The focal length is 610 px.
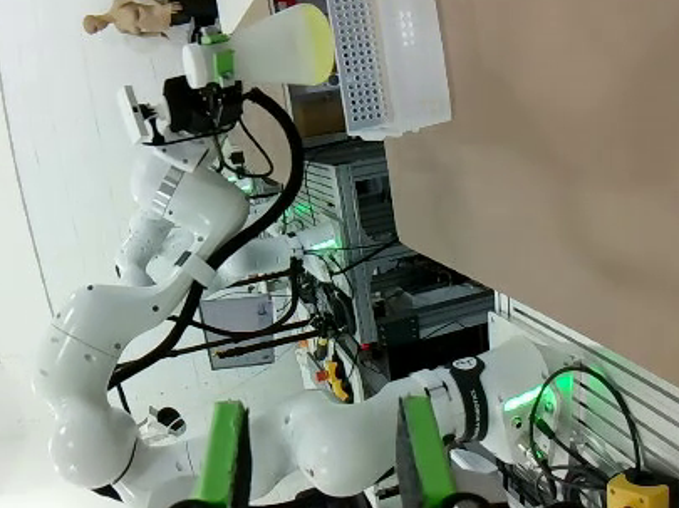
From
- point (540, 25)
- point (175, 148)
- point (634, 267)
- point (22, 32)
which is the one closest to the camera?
point (634, 267)

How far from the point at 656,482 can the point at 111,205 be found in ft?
14.131

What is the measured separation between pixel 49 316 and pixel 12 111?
158.6 cm

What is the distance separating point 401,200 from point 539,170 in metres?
0.395

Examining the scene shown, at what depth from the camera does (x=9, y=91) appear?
387.7 centimetres

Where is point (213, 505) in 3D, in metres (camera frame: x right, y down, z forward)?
(-0.024, 0.049, 0.110)

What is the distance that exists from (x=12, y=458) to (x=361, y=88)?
4291mm

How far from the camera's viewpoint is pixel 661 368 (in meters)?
0.448

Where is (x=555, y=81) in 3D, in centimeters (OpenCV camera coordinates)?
(19.6, -15.6, 51.3)

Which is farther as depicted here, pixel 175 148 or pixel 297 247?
pixel 297 247

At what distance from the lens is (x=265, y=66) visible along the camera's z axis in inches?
27.91

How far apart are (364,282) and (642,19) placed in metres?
1.540

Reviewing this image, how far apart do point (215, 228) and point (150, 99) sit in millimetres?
3837

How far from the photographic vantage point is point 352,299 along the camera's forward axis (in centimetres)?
190.8

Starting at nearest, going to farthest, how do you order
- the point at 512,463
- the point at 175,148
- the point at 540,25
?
the point at 540,25 < the point at 175,148 < the point at 512,463

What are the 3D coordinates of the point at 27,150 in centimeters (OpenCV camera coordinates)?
(-226.5, -78.5, 401.7)

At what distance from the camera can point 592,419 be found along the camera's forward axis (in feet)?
2.516

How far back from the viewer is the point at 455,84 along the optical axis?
696mm

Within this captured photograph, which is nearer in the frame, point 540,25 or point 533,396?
point 540,25

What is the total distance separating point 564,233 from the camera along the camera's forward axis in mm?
552

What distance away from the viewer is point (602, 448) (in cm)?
74.7

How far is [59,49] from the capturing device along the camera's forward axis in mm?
3959

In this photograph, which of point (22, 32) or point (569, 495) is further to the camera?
point (22, 32)
